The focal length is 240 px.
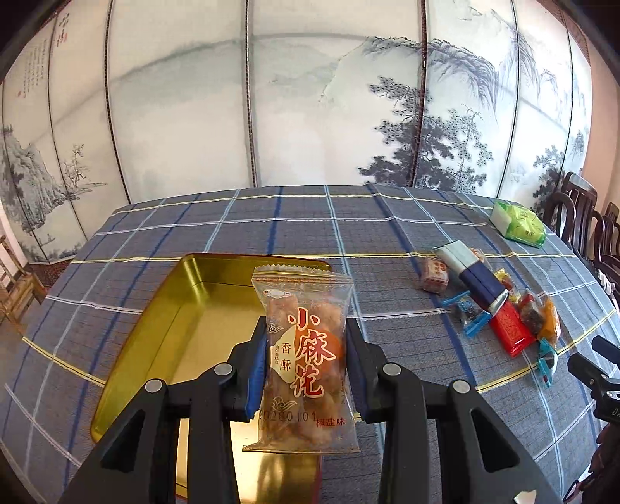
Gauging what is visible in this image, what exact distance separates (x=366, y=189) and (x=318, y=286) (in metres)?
0.485

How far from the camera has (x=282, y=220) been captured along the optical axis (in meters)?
0.420

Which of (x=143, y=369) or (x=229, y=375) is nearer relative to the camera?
(x=229, y=375)

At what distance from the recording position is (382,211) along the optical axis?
45.2cm

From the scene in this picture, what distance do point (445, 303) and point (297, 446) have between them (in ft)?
0.828

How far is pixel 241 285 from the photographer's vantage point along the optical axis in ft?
0.945

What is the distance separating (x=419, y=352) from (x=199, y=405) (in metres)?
0.221

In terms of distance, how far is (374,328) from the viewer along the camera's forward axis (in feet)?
0.791

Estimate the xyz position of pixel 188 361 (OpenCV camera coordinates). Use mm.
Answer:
(-122, 100, 206)

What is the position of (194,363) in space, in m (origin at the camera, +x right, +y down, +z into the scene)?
(-0.114, 0.100, 0.206)

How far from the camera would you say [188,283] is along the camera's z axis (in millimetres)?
270

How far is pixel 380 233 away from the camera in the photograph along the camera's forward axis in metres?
0.389

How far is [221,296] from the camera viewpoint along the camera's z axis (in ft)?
0.908

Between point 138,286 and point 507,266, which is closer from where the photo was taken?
point 138,286

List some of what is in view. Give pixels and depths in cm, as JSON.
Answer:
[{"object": "open gold-lined tin", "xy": [186, 310], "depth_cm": 25.6}]

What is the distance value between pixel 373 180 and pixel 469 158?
1.286 feet

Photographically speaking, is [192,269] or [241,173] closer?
[192,269]

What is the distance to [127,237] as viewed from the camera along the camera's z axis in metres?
0.395
